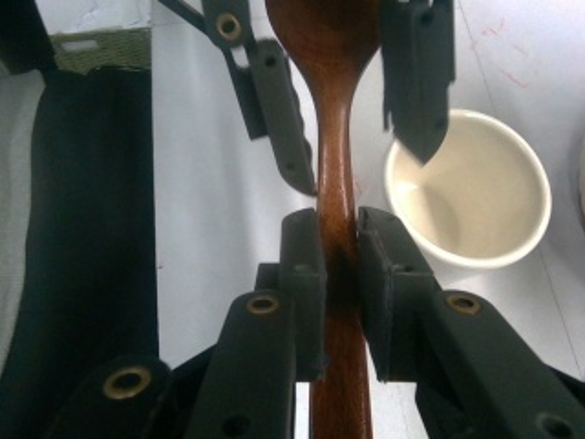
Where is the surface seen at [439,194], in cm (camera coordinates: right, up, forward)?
(7.7, 1.3, 20.6)

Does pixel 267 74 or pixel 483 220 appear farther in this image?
pixel 483 220

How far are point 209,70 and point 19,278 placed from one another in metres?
0.177

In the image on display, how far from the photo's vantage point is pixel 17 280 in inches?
10.00

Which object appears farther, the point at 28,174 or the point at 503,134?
the point at 28,174

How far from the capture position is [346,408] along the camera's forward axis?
82 millimetres

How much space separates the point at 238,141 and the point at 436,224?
4.54 inches

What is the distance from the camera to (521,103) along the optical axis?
23.8cm

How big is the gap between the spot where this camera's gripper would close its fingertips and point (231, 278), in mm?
99

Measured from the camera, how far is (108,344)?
26.1 centimetres

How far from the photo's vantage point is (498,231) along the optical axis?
0.164 m

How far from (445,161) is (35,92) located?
295mm

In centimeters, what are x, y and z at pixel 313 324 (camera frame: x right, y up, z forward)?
(0.4, -1.9, 7.2)

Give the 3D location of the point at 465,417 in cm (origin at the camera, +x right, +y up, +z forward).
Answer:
(2.5, -2.8, 5.6)

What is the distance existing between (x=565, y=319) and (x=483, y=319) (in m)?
0.178

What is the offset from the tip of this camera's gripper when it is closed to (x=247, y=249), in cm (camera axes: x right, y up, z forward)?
(-3.4, -0.9, 9.1)

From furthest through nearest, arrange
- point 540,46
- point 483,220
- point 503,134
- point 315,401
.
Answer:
point 540,46 > point 483,220 > point 503,134 > point 315,401

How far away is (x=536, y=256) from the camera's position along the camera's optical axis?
20.8cm

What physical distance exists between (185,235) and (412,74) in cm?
14.2

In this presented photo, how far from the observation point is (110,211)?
27.3cm

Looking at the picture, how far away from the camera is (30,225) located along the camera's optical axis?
26.1 centimetres

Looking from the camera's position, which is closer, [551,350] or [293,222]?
[293,222]

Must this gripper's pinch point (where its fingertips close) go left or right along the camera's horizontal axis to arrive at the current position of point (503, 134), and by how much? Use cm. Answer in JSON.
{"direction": "right", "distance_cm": 7.0}

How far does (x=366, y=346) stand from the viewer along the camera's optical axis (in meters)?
0.088

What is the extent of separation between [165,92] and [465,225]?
180 mm

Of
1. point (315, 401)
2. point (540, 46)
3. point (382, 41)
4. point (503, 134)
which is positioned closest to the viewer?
point (315, 401)

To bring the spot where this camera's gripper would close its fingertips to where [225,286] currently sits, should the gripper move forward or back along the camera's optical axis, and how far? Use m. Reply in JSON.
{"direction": "forward", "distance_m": 0.085}
